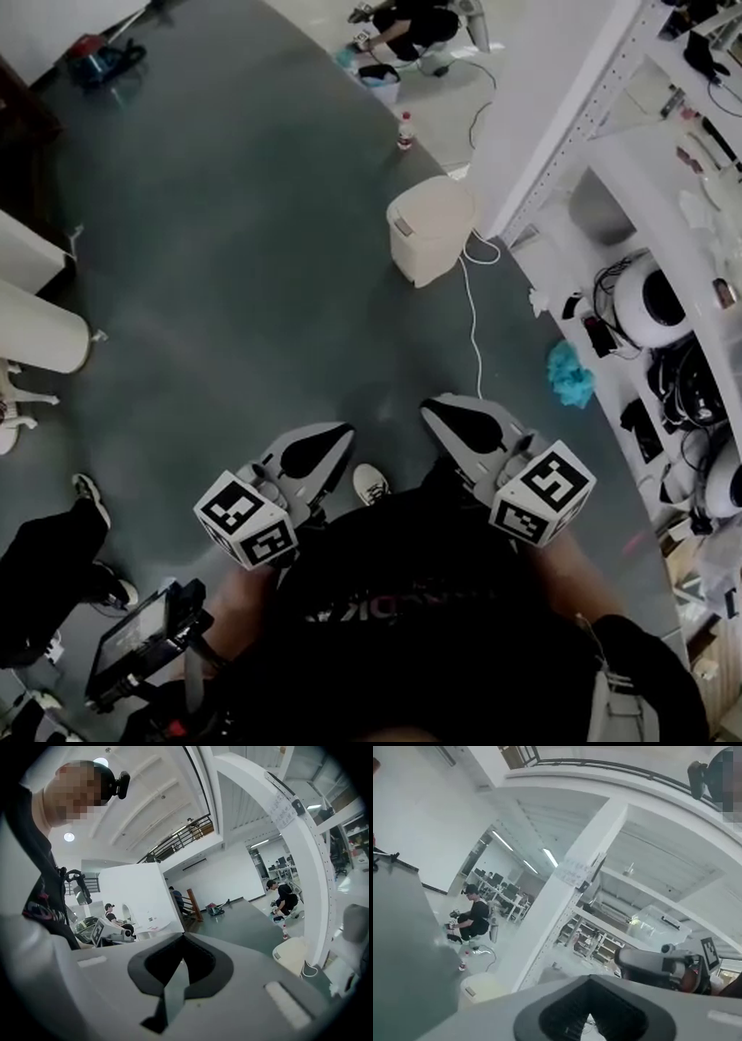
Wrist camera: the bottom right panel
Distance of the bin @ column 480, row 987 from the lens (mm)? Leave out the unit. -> 678
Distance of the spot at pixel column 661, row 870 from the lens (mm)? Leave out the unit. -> 1900
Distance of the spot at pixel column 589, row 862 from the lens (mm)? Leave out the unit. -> 1120
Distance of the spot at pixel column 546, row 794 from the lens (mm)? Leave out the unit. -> 2123
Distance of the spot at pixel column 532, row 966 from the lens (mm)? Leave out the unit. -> 1032
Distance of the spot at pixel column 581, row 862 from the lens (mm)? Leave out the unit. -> 1086
